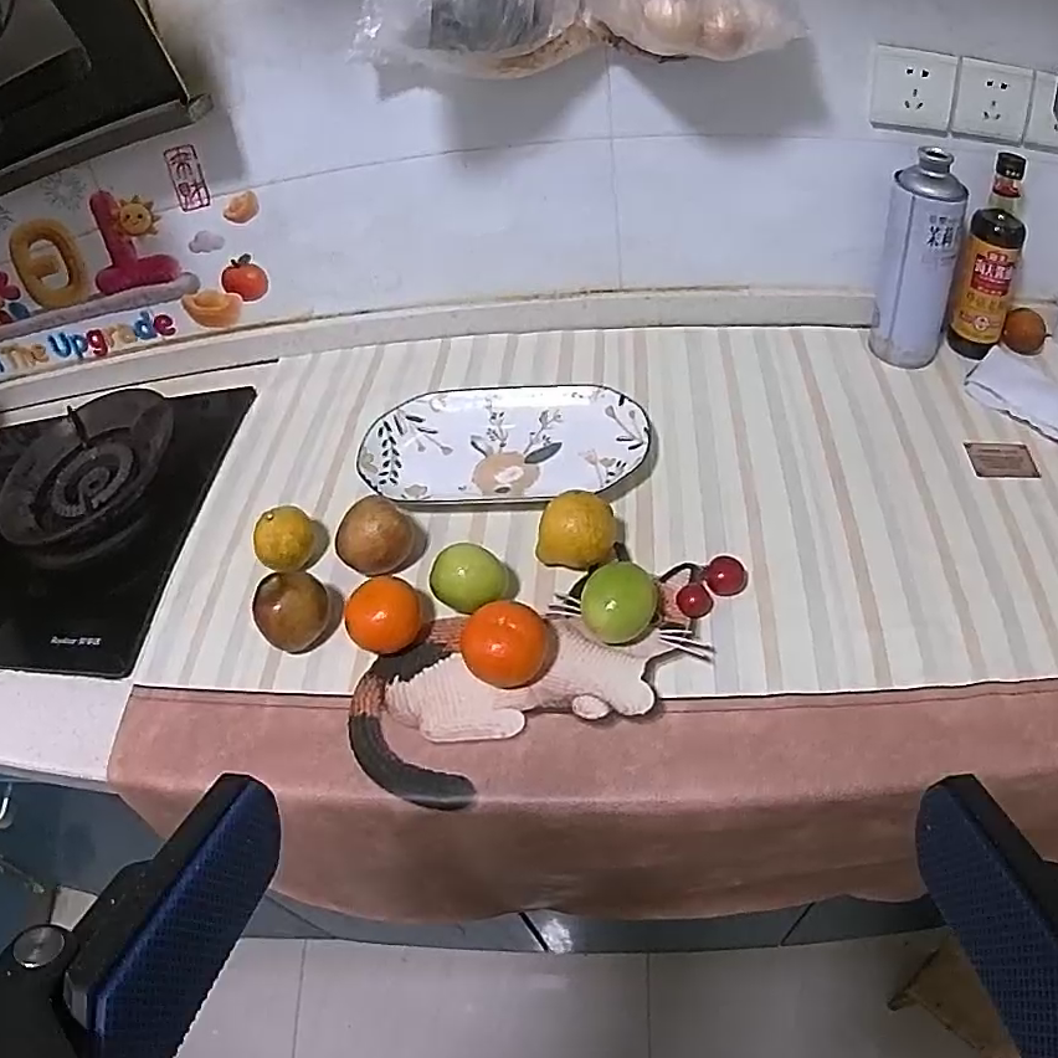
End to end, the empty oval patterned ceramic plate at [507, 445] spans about 28.9cm.
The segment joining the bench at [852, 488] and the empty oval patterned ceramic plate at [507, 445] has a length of 32.8cm.
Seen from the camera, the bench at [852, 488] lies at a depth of 67.4cm.
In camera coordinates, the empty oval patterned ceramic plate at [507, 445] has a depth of 73.0cm.
